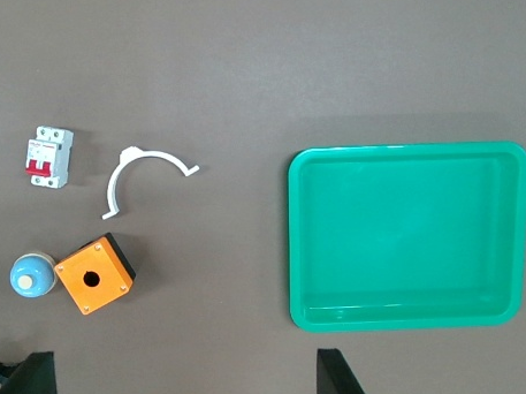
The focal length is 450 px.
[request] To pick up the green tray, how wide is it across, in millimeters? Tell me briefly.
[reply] Best guess: 334 mm.
